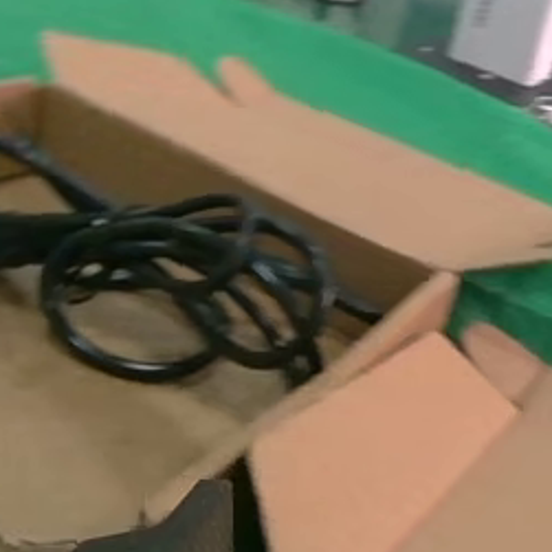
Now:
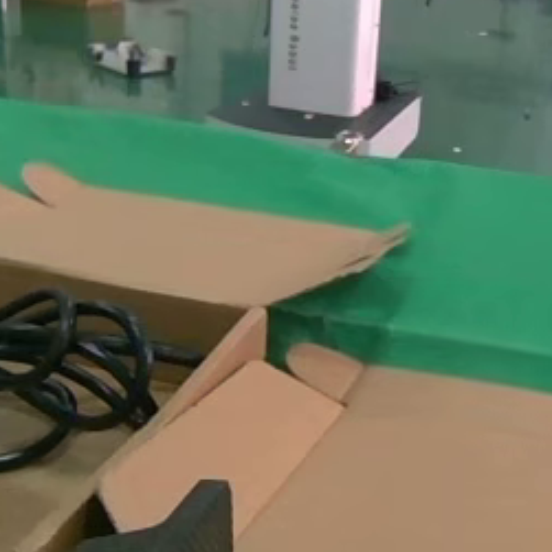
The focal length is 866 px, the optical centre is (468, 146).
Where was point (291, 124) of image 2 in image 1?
[473, 79]
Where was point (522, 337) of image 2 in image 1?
out of view
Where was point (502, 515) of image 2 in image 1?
out of view
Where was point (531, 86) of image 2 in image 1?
out of view
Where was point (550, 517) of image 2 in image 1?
out of view
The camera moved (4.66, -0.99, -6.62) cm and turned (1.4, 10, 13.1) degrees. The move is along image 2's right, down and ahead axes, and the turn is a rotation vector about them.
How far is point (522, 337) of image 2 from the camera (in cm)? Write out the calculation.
Match in image 1: out of view, so can't triangulate
Estimated depth ≈ 52.6 cm
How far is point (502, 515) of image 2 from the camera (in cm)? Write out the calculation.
Match in image 1: out of view, so can't triangulate
Estimated depth ≈ 36.1 cm
